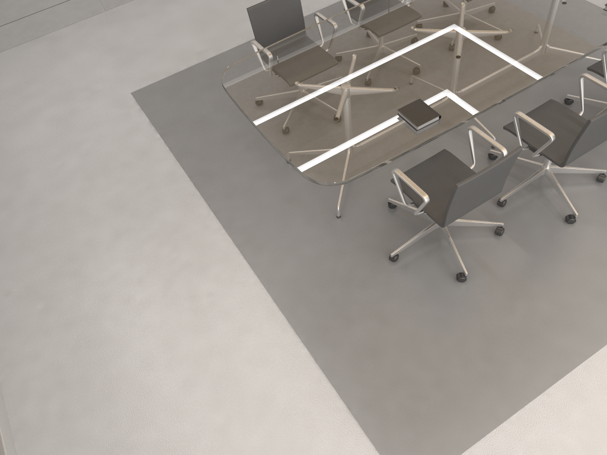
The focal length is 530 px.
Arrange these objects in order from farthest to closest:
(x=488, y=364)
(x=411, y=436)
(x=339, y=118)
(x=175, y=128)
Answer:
(x=175, y=128), (x=339, y=118), (x=488, y=364), (x=411, y=436)

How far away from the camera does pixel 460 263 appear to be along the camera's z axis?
3059mm

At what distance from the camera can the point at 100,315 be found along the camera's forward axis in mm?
3213

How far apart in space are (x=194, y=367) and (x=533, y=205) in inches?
91.0

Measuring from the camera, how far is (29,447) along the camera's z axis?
2.76m

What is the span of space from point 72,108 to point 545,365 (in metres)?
4.12

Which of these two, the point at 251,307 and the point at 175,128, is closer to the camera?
the point at 251,307

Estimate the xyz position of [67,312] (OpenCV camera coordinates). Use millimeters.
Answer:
(-1458, 526, 3253)

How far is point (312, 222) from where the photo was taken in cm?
347

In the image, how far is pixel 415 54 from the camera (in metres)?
3.28

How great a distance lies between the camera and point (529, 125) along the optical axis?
3205 millimetres

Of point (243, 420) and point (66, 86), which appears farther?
point (66, 86)

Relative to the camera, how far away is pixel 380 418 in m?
2.64

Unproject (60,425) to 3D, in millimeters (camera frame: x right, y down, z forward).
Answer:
(-1298, 1060, 2811)

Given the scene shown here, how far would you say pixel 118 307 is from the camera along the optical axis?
3236 mm

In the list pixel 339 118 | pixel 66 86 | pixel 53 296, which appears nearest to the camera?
pixel 339 118

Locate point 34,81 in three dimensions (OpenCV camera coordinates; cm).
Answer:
(-250, -136, 488)

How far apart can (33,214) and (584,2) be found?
405cm

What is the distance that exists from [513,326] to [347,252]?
3.40 ft

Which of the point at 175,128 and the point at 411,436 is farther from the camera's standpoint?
the point at 175,128

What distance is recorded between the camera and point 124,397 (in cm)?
287

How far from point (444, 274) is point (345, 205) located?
0.80 metres

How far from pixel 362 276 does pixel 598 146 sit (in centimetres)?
192
